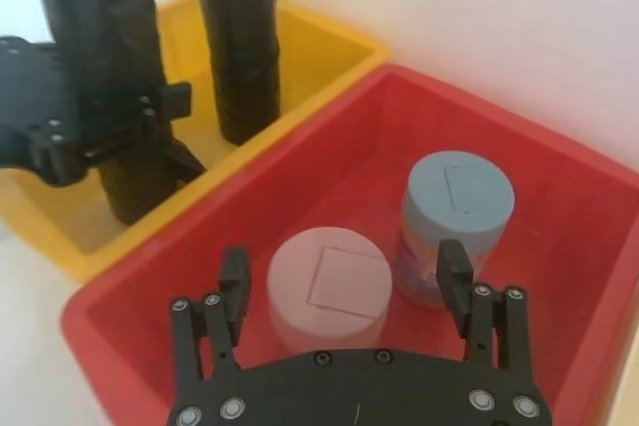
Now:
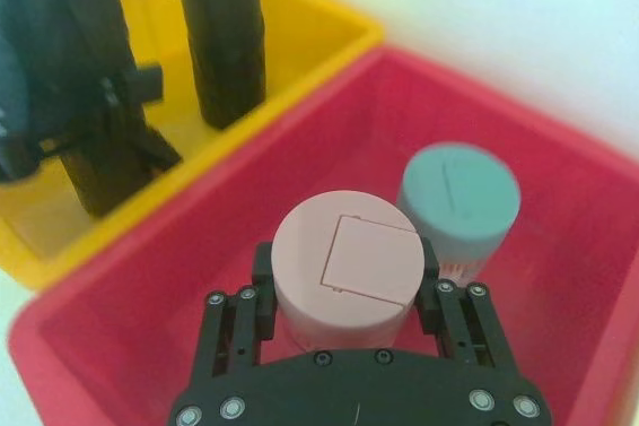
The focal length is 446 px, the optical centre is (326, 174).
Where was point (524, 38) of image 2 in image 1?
[517, 56]
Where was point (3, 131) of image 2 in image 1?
[60, 139]
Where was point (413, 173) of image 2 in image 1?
[417, 177]
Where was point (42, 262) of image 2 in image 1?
[86, 256]
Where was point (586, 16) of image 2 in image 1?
[572, 34]
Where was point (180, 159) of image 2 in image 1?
[203, 169]
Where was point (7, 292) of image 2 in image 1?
[45, 291]
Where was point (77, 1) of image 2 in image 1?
[123, 27]
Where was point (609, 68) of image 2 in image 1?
[595, 81]
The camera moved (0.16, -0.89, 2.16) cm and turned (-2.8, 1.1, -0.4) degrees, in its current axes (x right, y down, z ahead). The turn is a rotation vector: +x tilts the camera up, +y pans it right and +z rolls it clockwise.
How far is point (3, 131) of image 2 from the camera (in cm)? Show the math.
Match in image 1: (60, 139)
Lens distortion: small
Corrected for the turn = (60, 139) rotated by (2.8, -1.1, 0.4) degrees = (47, 114)
Disparity in x = 47 - 3 = 44 px
Pixels from centre = 47 - 326 = -279 px
Depth = (focal length * move right - pixels from centre * move ahead) / disparity = (446 * 0.16 - (-279) * 2.16) / 44 = (71.36 - (-602.64)) / 44 = 674 / 44 = 15.3 cm
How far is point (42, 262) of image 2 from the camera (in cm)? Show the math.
Match in image 1: (86, 256)
Lens distortion: small
Corrected for the turn = (86, 256) rotated by (2.8, -1.1, 0.4) degrees = (76, 233)
Disparity in x = 76 - 42 = 34 px
Pixels from centre = 76 - 326 = -250 px
Depth = (focal length * move right - pixels from centre * move ahead) / disparity = (446 * 0.16 - (-250) * 2.16) / 34 = (71.36 - (-540)) / 34 = 611.36 / 34 = 18.0 cm
